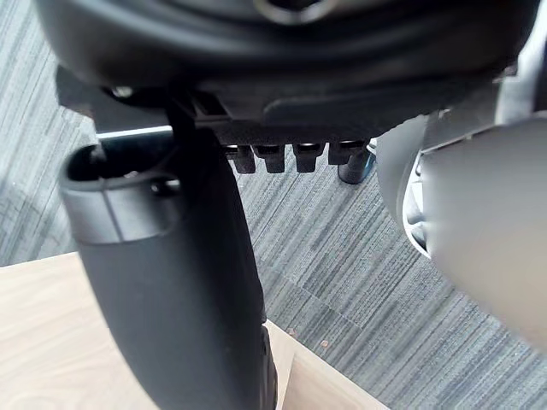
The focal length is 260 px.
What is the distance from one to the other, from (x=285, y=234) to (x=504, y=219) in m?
0.534

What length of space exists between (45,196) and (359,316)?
34.81 inches

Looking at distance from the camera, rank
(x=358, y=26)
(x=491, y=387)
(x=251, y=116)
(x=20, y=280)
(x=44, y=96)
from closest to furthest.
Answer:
(x=358, y=26), (x=251, y=116), (x=20, y=280), (x=491, y=387), (x=44, y=96)

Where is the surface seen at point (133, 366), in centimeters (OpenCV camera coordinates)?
(-3.4, 3.8, 6.1)

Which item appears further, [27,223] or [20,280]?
[27,223]

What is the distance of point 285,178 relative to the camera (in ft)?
1.920

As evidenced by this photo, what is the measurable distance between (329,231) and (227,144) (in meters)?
0.520

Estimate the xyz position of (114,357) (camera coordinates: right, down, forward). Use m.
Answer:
(-0.207, 0.191, 0.325)

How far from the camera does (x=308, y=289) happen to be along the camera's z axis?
595 mm

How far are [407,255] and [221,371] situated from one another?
0.576 m

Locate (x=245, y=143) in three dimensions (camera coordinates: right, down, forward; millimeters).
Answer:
(-10, -19, 80)

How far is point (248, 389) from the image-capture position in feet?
0.224

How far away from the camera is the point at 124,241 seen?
1.88 inches

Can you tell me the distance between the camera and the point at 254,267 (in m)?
0.079

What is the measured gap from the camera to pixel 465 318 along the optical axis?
0.538 m

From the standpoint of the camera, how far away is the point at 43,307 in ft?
1.052

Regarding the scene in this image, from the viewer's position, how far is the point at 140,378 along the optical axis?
62 mm

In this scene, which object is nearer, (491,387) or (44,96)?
(491,387)

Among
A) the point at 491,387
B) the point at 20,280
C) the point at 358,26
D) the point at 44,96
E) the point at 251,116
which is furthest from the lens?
the point at 44,96

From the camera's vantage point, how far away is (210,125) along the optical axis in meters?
0.065

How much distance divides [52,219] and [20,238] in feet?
0.442

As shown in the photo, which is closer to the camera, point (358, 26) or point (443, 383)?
point (358, 26)

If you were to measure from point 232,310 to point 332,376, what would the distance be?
62.7 cm
